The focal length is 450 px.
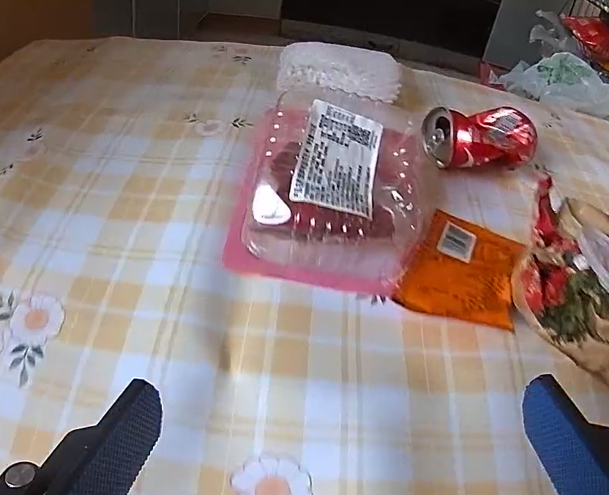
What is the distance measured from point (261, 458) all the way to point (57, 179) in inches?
10.45

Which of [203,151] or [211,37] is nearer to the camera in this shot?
[203,151]

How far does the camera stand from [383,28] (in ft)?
5.754

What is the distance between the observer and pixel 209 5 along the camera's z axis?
5.669ft

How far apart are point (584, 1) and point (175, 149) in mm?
1745

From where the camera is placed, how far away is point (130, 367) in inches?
8.87

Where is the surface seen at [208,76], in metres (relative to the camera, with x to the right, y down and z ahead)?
(-0.107, -0.186, 0.462)

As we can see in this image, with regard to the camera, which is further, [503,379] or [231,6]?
[231,6]

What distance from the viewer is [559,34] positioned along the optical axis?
1221 millimetres

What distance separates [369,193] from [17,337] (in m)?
0.232

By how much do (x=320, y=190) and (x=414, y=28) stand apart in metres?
1.793

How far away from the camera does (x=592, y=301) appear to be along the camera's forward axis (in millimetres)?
234

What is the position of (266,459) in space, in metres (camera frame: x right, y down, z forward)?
(-0.020, 0.102, 0.201)

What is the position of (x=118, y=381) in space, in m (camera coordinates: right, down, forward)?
(-0.100, 0.071, 0.219)

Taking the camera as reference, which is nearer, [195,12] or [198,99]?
[198,99]

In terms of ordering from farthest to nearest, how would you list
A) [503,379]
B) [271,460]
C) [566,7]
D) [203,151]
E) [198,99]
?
[566,7] → [198,99] → [203,151] → [503,379] → [271,460]

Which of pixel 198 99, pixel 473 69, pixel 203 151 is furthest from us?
pixel 473 69

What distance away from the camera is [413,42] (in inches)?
70.12

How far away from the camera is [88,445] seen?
0.249 feet

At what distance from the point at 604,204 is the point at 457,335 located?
27.1 cm

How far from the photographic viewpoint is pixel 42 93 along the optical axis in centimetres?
41.5

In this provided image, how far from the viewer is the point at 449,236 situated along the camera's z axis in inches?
12.61

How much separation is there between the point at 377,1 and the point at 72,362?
1.863 metres
